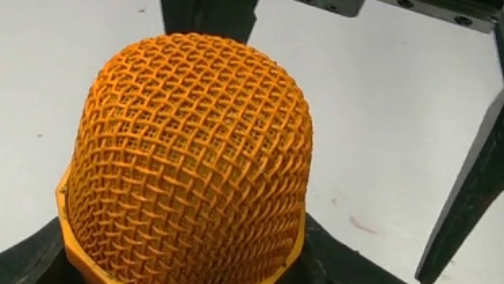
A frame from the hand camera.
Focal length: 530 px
> Compute the distance from the fingertips to the microphone. (Unit: meters)
0.058 m
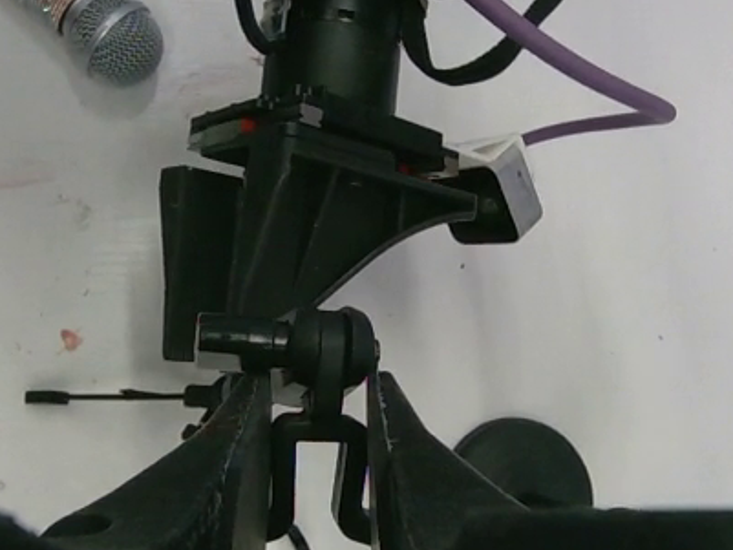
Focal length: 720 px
> Compute the distance from the fingertips to the microphone. (Unit: meters)
0.312 m
